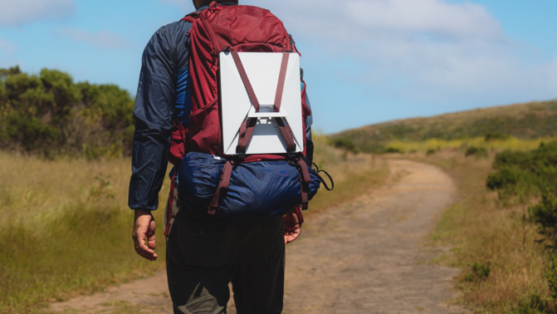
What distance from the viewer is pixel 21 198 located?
6939mm

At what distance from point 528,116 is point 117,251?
68772mm

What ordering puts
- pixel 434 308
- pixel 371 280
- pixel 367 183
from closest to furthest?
1. pixel 434 308
2. pixel 371 280
3. pixel 367 183

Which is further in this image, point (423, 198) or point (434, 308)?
point (423, 198)

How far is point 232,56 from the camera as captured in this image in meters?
1.90

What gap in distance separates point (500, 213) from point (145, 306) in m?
5.98

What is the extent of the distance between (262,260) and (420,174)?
837 inches

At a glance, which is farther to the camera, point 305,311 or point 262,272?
point 305,311

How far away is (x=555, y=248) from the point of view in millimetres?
5449

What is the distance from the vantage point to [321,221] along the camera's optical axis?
34.0 feet

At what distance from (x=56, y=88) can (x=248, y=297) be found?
13817 mm

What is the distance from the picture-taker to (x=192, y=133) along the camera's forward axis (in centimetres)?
193

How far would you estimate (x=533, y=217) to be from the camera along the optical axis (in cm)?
651

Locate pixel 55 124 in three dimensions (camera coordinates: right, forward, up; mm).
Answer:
(-5633, 13295, 825)

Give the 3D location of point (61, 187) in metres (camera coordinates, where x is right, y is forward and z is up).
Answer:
(-3.29, 8.01, -0.46)

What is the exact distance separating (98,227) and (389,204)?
7951 millimetres

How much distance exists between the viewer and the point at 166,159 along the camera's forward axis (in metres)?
1.98

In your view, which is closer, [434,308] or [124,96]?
[434,308]

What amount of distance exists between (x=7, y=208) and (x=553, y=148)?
16207 mm

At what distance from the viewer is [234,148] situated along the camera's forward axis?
73.0 inches

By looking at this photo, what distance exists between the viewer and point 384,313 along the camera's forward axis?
4605 millimetres

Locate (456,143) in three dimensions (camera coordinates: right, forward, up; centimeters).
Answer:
(1628, 5012, 127)

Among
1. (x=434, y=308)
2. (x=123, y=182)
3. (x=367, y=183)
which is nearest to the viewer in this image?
(x=434, y=308)
